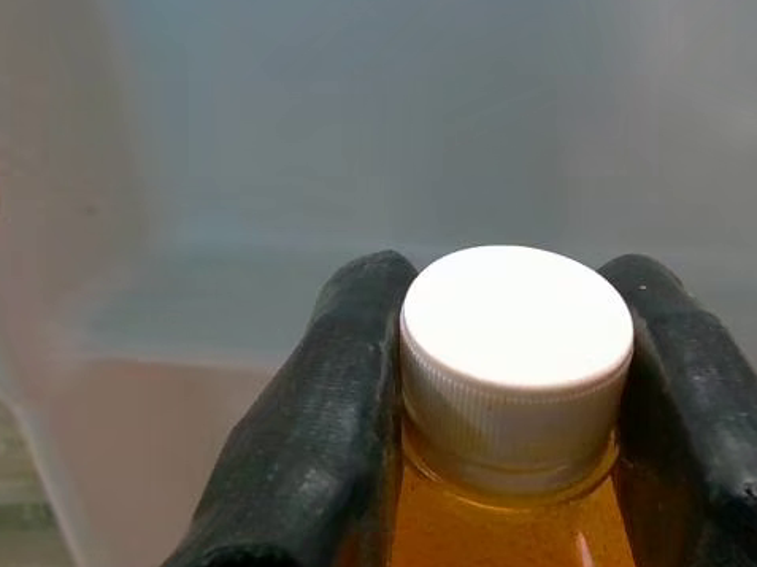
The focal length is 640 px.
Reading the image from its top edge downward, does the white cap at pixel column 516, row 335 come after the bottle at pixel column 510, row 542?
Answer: no
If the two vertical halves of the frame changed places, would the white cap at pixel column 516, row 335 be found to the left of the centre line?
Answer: yes
